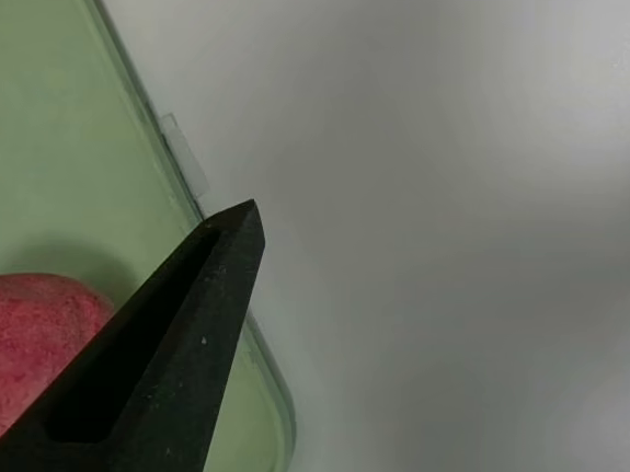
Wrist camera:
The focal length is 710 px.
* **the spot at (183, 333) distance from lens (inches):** 3.6
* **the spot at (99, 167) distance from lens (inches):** 11.1
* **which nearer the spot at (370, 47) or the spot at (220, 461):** spot at (370, 47)
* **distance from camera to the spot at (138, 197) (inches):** 10.8
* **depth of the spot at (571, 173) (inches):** 8.0
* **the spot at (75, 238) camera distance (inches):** 11.4
